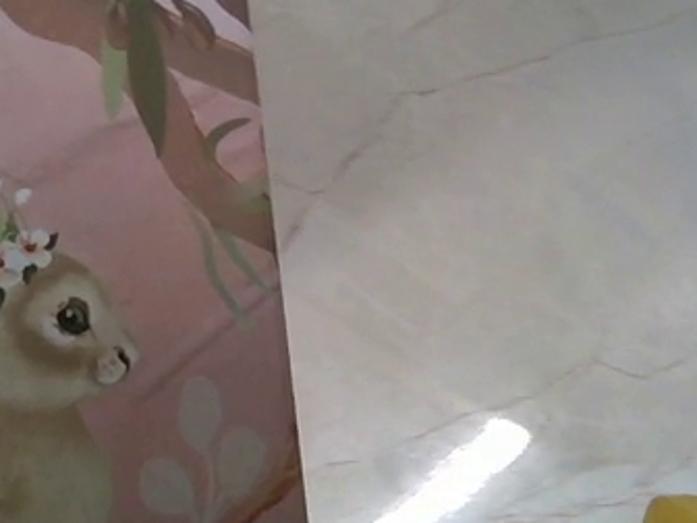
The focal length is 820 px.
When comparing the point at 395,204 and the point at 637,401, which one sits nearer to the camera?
the point at 395,204

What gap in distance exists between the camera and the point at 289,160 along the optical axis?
0.658 ft

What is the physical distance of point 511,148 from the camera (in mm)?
222

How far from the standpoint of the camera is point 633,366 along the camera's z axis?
231 mm

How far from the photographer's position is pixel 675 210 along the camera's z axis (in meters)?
0.24

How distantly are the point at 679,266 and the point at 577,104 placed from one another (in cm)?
5.3

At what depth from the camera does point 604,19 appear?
0.772 ft

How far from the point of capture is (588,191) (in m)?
0.23

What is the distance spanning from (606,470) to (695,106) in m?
0.10

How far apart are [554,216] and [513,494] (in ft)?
0.24

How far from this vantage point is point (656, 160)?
23.8 centimetres

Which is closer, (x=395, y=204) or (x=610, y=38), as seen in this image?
(x=395, y=204)

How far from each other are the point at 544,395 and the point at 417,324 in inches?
1.56

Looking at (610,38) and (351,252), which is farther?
(610,38)

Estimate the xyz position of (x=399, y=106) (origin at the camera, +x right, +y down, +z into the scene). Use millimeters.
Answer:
(13, -40, 212)

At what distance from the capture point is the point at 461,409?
0.698ft

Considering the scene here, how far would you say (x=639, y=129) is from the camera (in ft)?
0.78

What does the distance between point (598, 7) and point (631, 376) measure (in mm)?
102

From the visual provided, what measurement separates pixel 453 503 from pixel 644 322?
0.07 meters

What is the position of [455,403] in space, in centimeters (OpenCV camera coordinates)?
(2.6, 3.6, 21.2)

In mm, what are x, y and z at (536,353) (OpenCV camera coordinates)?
(48, 24, 221)
